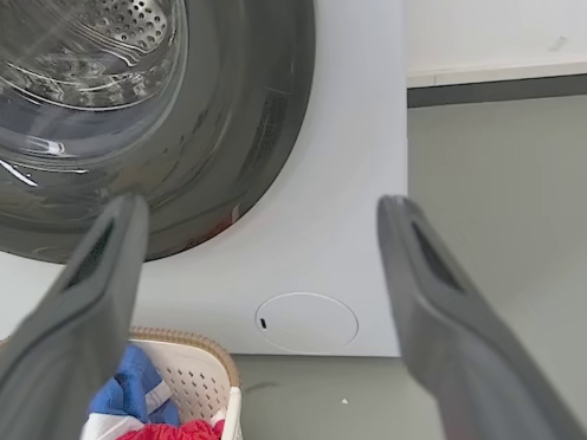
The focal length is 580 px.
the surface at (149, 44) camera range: 51cm
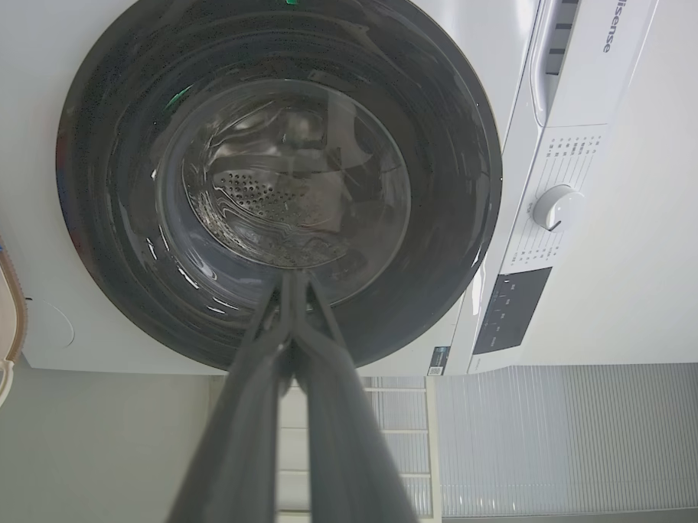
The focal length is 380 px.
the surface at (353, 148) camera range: 45cm
